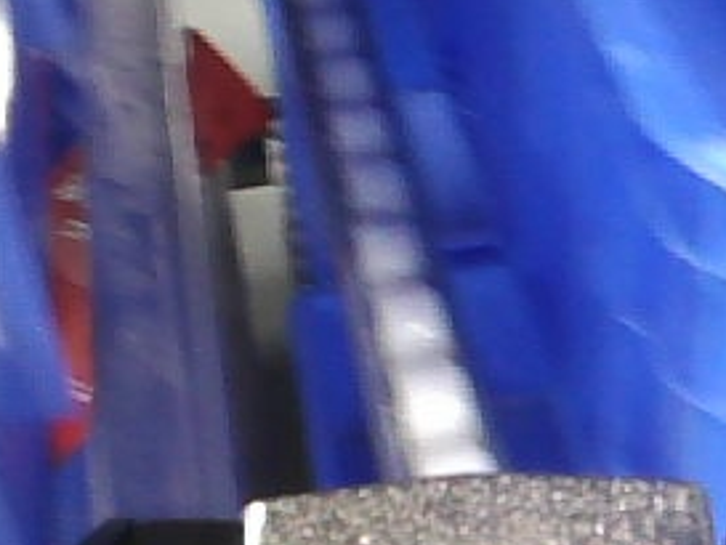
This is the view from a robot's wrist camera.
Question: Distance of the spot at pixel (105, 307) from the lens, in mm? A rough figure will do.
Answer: 436 millimetres

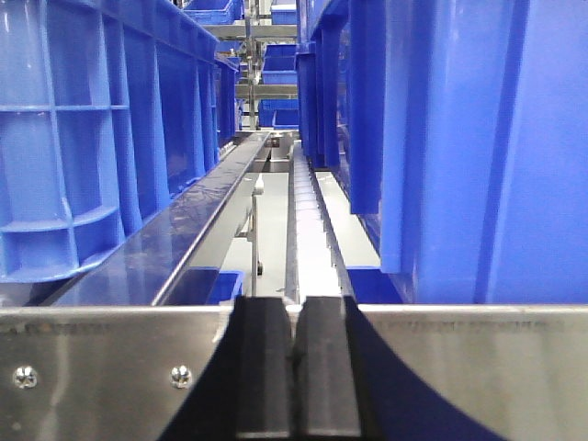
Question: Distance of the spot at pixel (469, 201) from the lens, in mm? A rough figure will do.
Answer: 186 millimetres

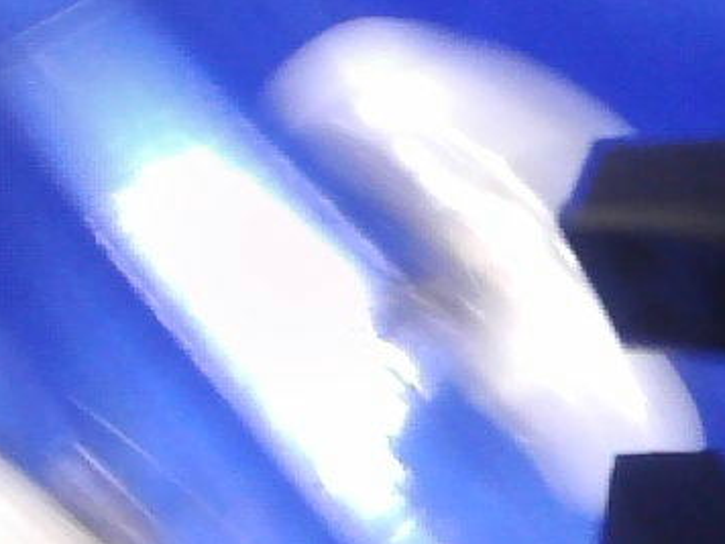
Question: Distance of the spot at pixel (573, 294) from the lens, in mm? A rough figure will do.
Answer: 299 millimetres

